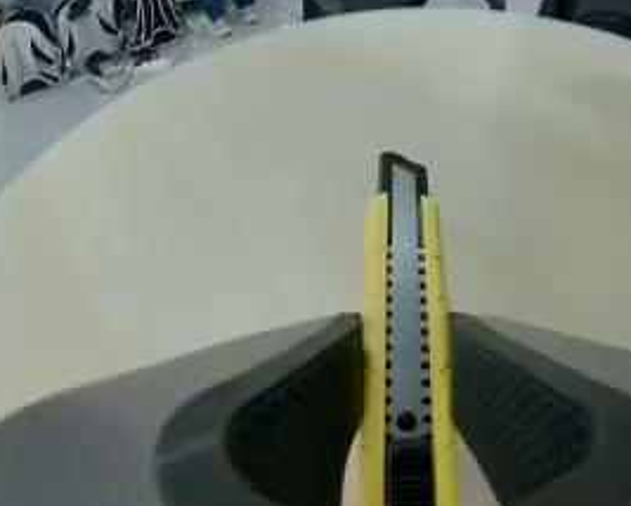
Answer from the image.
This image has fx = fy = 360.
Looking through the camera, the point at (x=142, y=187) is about 22 cm away.
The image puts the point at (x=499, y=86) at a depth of 28 cm.
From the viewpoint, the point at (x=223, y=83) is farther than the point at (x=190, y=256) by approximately 9 cm.
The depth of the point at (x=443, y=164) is 22 cm.
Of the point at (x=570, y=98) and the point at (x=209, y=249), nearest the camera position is the point at (x=209, y=249).
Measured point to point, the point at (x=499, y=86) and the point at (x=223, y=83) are 26 cm apart.
